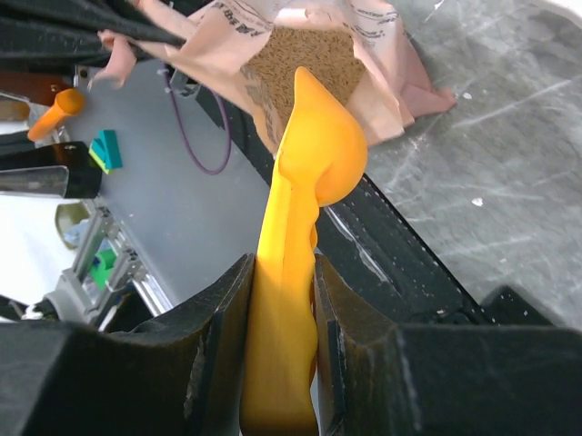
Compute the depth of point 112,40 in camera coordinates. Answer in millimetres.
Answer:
Point 112,40 lies at roughly 205 millimeters from the camera.
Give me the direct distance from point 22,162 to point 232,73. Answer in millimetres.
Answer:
As the crow flies, point 22,162 to point 232,73 is 665 millimeters.
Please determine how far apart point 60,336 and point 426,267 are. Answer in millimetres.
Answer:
Going straight from point 60,336 to point 426,267 covers 417 millimeters.
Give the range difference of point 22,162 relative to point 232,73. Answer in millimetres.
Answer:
Taking point 232,73 as the reference, point 22,162 is farther away by 456 millimeters.
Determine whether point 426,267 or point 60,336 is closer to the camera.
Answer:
Of point 426,267 and point 60,336, the lower depth value goes to point 60,336.
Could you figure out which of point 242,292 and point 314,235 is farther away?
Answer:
Of the two, point 242,292 and point 314,235, the farther is point 314,235.
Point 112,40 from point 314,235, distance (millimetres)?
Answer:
The distance of point 112,40 from point 314,235 is about 170 millimeters.
